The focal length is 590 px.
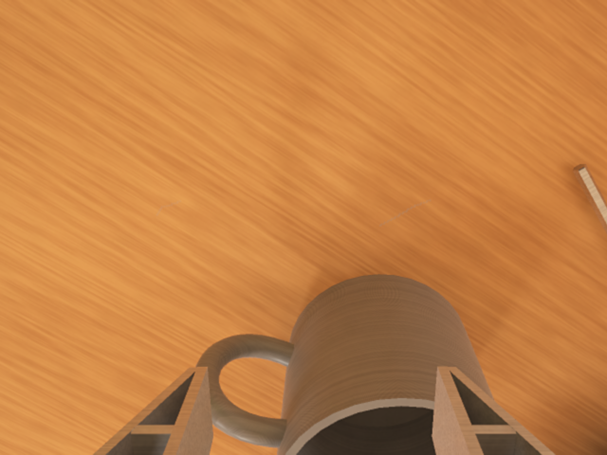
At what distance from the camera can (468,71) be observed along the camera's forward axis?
0.750 ft

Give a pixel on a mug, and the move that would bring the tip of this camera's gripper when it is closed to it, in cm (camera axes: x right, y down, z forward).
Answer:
[352,371], offset (1.4, 2.0, 10.4)

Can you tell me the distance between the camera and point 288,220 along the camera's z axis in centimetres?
25.4

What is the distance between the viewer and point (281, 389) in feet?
0.942

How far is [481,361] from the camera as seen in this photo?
277 millimetres

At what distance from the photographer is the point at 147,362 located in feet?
0.932

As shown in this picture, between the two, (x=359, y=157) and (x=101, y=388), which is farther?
(x=101, y=388)

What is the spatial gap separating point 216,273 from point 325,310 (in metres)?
0.053

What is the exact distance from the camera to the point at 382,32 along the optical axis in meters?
0.224

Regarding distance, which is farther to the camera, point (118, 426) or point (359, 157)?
point (118, 426)

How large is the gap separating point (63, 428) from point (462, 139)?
0.790 feet

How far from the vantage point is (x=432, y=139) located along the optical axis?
23.9 centimetres

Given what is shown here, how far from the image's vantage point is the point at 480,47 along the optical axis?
0.225 metres

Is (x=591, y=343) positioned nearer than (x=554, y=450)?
Yes

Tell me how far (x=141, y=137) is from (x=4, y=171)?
2.44 inches

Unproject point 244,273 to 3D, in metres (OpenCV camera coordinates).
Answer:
(-0.027, 0.021, 0.265)

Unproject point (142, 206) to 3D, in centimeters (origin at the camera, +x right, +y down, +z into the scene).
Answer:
(-6.9, -0.9, 25.4)

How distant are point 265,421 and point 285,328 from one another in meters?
0.072
